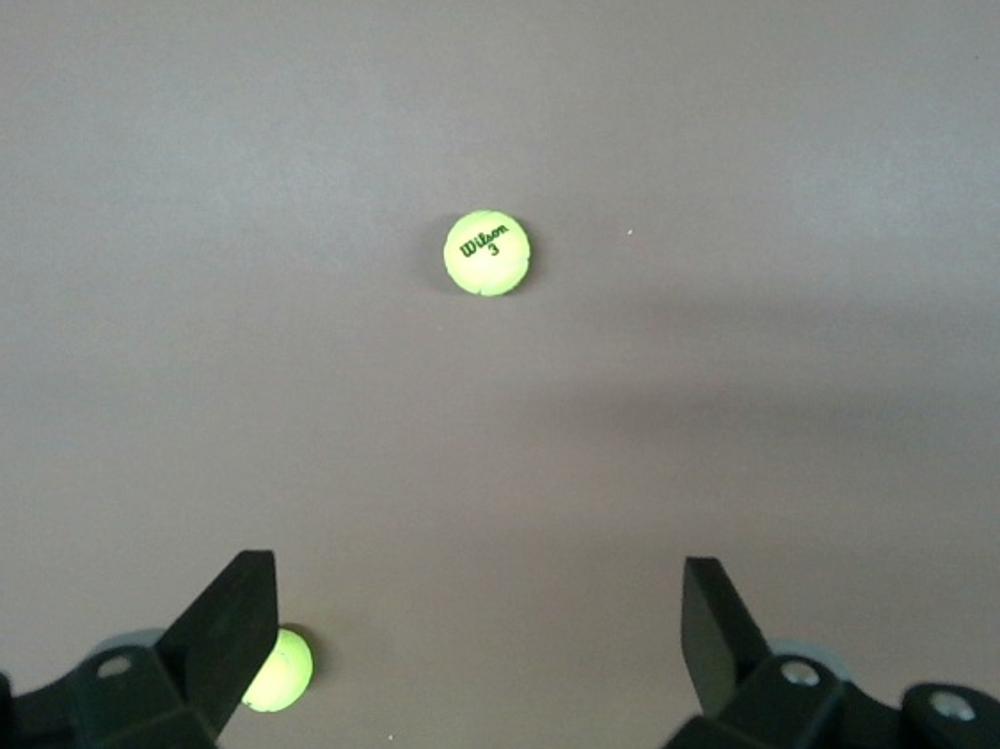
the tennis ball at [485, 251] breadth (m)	0.067
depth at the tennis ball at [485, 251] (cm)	53.2
